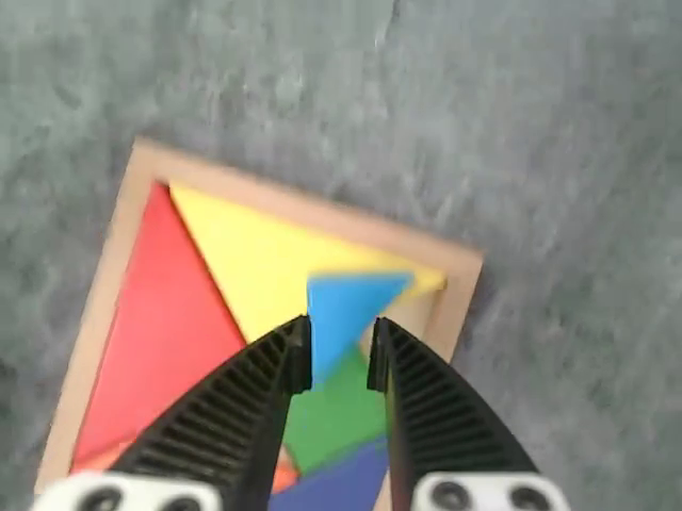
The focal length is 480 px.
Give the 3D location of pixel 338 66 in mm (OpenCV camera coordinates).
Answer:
(1, -62, 163)

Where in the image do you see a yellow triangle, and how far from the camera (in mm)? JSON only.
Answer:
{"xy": [250, 261], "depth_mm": 159}

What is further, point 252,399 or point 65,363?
point 65,363

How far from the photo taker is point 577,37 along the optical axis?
163 mm

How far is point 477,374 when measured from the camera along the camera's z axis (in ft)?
0.57

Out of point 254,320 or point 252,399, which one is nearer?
point 252,399

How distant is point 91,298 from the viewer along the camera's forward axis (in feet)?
0.54

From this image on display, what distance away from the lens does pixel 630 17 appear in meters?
0.16

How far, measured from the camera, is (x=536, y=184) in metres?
0.17

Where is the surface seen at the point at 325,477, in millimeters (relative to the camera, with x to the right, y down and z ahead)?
(-4, 77, 165)

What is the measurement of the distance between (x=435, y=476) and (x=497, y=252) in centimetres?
10.8

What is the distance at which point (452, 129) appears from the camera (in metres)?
0.17

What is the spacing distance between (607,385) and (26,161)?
217 mm

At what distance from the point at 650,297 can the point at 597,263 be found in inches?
0.90

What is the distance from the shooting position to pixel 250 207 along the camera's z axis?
15.9 cm

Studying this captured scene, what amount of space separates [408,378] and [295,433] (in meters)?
0.08

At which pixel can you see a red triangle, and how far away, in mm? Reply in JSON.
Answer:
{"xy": [150, 320], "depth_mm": 159}

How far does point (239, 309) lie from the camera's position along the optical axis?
0.16 m

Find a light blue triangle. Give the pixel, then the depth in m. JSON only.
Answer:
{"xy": [346, 303], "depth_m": 0.160}
